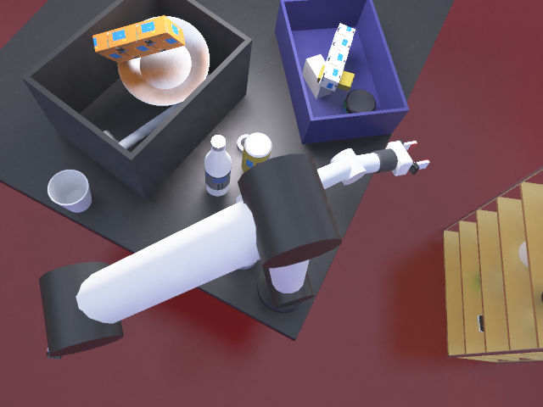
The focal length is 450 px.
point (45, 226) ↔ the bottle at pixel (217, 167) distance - 133.6 centimeters
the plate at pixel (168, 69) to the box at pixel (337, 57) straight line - 43.8 centimeters
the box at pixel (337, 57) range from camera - 118.5 centimeters
